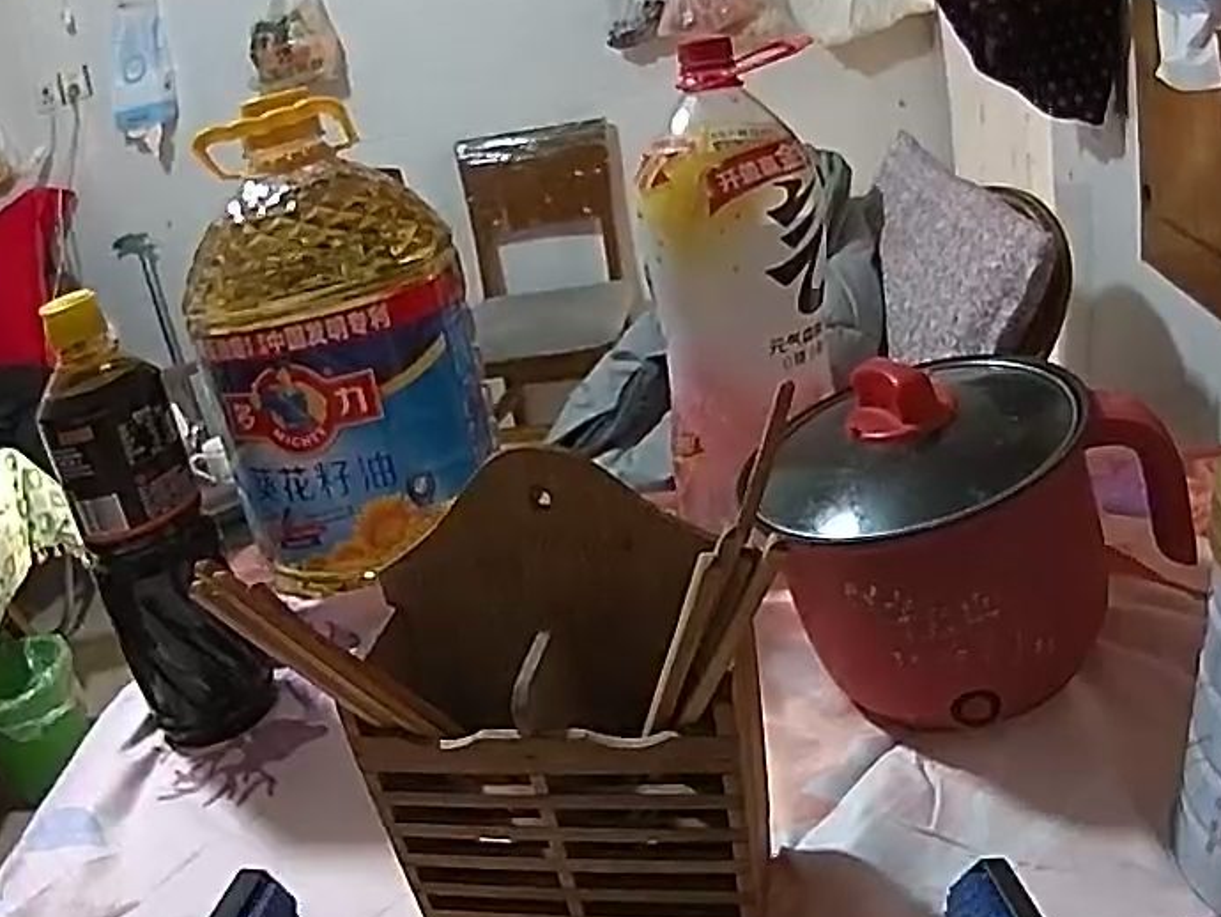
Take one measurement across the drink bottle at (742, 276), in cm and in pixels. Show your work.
Real span ~ 9.4 cm
Edge pixels: (654, 290), (824, 265)
Span in pixels = sqrt((824 - 654)**2 + (290 - 265)**2) = 172 px
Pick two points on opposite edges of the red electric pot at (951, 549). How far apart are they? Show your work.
Real span ~ 16.8 cm
Edge pixels: (914, 366), (938, 732)
Span in pixels = sqrt((938 - 914)**2 + (732 - 366)**2) = 367 px
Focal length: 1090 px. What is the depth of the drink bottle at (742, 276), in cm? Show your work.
Depth = focal length * real span / span in pixels = 1090 * 9.4 / 172 = 59.6 cm
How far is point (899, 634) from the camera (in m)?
0.468
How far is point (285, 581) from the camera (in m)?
0.659
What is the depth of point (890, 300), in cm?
116.2
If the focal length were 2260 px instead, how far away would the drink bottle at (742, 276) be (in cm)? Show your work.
Depth = focal length * real span / span in pixels = 2260 * 9.4 / 172 = 123.5 cm
